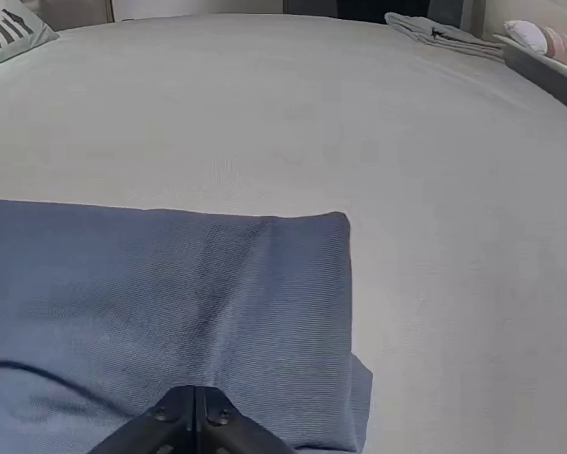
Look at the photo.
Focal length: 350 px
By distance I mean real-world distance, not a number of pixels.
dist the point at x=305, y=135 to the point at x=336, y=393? approx. 23.3 centimeters
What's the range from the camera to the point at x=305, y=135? approx. 30.3 centimeters
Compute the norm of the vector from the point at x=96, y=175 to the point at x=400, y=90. approx. 39.6 centimeters
